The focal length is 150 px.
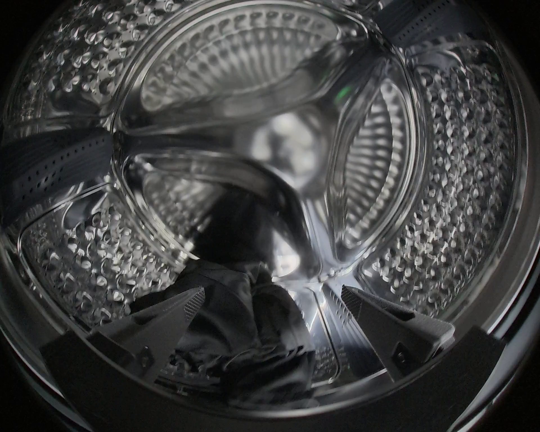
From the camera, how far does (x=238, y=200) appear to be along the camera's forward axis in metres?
0.20

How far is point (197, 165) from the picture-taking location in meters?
0.17

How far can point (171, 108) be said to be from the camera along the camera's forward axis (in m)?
0.14

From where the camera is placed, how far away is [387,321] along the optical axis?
0.161 feet

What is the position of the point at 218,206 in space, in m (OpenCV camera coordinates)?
(-0.074, -0.013, 0.203)

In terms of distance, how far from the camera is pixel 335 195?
18.6cm

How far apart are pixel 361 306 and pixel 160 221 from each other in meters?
0.26

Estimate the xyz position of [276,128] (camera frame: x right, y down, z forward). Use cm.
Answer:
(0.7, -9.6, 14.5)

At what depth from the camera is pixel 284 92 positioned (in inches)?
4.93

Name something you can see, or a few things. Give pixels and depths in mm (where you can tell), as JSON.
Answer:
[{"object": "dark crumpled garment", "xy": [248, 332], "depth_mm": 111}, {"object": "steel drum", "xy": [461, 185]}]

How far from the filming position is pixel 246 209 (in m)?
0.21

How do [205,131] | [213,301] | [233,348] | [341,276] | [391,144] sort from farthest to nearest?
[341,276], [391,144], [205,131], [213,301], [233,348]

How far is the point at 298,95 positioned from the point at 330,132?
0.178 feet

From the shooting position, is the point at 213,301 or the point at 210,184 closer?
the point at 213,301

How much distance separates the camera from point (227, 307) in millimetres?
124

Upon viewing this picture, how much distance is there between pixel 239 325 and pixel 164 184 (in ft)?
0.67

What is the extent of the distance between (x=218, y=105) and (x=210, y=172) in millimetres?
82

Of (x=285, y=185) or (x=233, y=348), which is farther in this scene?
(x=285, y=185)
